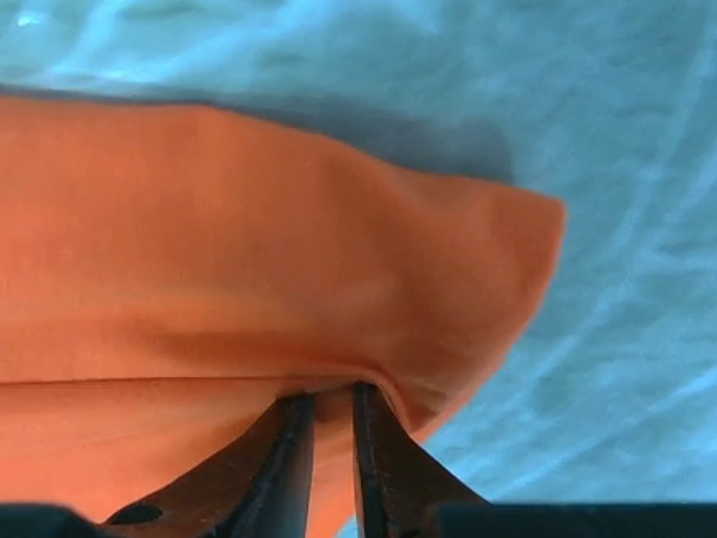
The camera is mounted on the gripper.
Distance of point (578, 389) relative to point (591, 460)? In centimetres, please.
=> 4.6 centimeters
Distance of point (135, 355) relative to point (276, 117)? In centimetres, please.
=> 5.4 centimeters
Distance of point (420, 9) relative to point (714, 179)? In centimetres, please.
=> 8.2 centimeters
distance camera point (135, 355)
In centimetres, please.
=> 12.4 centimeters
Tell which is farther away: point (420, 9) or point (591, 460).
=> Point (591, 460)
